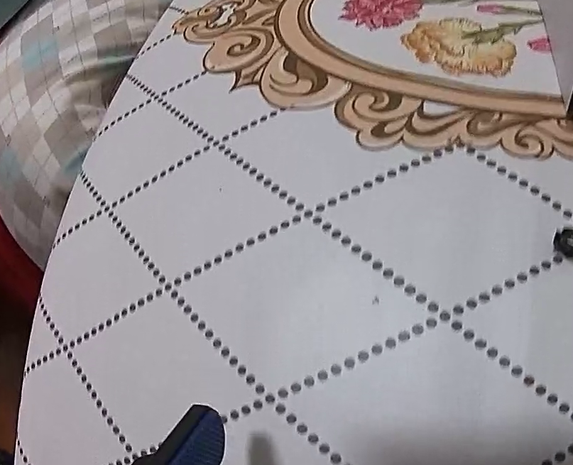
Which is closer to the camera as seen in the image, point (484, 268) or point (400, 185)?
point (484, 268)

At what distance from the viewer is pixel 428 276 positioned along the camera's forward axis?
0.139m

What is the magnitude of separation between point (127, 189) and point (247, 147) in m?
0.066

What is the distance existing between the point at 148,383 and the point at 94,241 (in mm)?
79

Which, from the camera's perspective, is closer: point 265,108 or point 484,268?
point 484,268

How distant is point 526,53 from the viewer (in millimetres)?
169

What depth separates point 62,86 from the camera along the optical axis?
0.271 metres

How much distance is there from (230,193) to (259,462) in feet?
0.346

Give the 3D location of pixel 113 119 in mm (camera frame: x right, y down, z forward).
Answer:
(-105, -67, 239)

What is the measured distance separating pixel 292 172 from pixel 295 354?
7.3 centimetres

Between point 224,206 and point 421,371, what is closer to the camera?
point 421,371

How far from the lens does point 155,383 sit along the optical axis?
0.157 metres

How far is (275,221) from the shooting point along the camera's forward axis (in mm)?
169

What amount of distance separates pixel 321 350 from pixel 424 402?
0.125ft

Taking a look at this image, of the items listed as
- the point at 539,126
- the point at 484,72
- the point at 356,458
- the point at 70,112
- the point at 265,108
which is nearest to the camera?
the point at 356,458

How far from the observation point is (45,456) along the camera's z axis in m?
0.162

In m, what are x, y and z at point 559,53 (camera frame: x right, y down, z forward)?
(0.112, -0.083, 0.151)

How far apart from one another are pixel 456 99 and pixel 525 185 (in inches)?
1.98

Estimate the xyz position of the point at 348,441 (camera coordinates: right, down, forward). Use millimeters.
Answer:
(17, 65, 124)

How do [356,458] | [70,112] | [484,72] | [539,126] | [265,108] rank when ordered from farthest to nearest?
1. [70,112]
2. [265,108]
3. [484,72]
4. [539,126]
5. [356,458]

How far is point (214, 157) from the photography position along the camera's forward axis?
0.195m

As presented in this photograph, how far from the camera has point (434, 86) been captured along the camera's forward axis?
6.85 inches

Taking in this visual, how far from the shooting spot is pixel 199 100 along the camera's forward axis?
0.219 m
